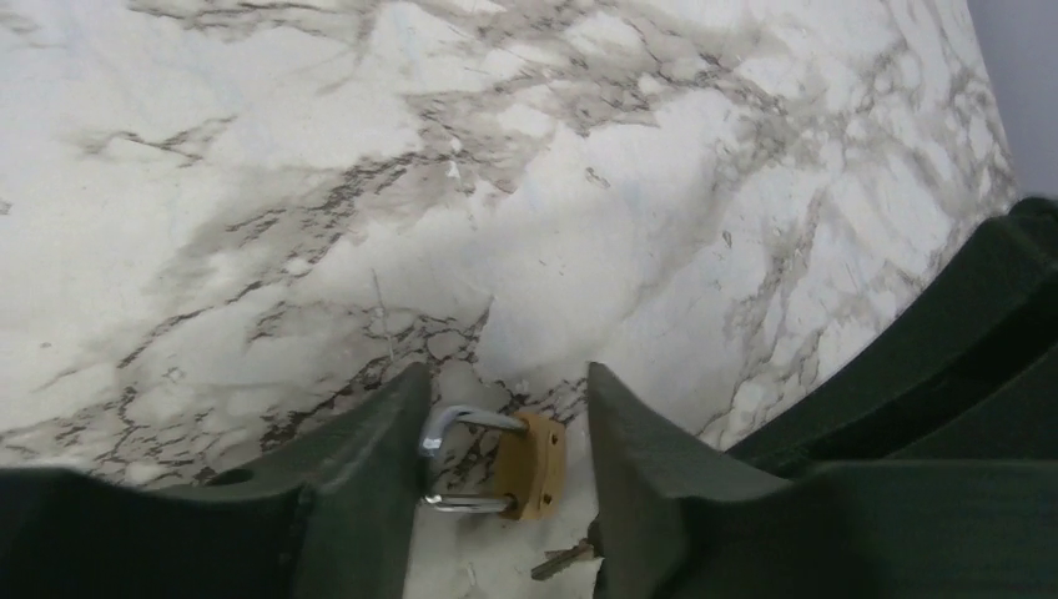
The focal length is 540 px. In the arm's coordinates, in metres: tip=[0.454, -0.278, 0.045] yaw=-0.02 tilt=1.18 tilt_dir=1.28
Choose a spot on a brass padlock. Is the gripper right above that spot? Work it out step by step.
Brass padlock: at (530, 456)
Spot straight below the gripper: (465, 381)
Error right in the image ~ 0.016 m
Error up in the image ~ -0.022 m
Image right, in the arm's axes = (cos(yaw), sin(yaw)) = (cos(-0.02), sin(-0.02)) = (1.000, -0.020)
Image up, in the arm's axes = (-sin(yaw), cos(yaw)) = (0.020, 1.000)
Move = error right * image right + error up * image up = 0.016 * (1.000, -0.020) + (-0.022) * (0.020, 1.000) = (0.016, -0.022) m
New position = tip + move = (0.454, -0.278) + (0.016, -0.022) = (0.470, -0.300) m
Length of the move = sqrt(0.016**2 + (-0.022)**2) = 0.027 m
Lined up (within 0.02 m)? 0.027 >= 0.02, so no
